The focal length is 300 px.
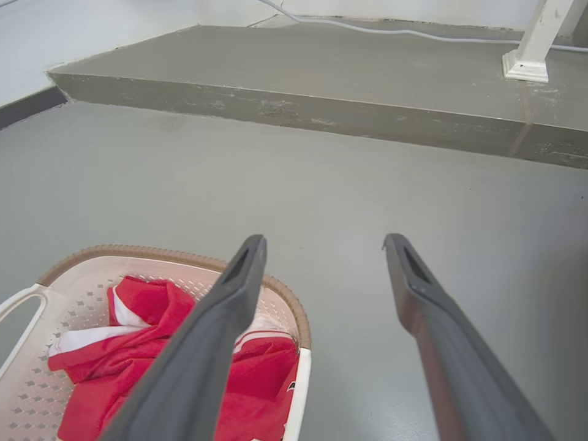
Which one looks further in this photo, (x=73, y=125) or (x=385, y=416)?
(x=73, y=125)

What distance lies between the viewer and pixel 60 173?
0.604 m

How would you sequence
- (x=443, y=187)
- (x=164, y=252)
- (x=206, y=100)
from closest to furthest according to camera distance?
(x=164, y=252) < (x=443, y=187) < (x=206, y=100)

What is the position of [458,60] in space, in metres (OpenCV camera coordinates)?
(0.304, -0.297, 0.533)

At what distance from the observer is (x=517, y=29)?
58.8 centimetres

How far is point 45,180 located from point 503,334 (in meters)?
0.797

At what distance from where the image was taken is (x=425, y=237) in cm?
41.7

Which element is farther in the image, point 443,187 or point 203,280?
point 443,187

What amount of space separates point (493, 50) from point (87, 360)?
777 mm

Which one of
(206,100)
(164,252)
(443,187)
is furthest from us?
(206,100)

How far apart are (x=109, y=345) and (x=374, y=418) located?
27.9 centimetres

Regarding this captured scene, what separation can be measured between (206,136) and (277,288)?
0.442 metres

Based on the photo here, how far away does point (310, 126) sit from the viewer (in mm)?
569

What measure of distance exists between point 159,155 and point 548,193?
2.197 ft

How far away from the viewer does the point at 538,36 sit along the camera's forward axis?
438 millimetres

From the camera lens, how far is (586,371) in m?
0.299

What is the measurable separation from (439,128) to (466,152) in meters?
0.066

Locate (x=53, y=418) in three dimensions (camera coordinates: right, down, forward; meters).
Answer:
(-0.240, 0.198, 0.306)

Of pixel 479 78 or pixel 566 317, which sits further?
pixel 479 78

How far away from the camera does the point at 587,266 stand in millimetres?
361

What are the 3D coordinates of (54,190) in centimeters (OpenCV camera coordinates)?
(-44.4, -5.6, 58.0)

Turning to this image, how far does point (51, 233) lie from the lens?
1.704ft

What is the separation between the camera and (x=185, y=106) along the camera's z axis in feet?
2.109
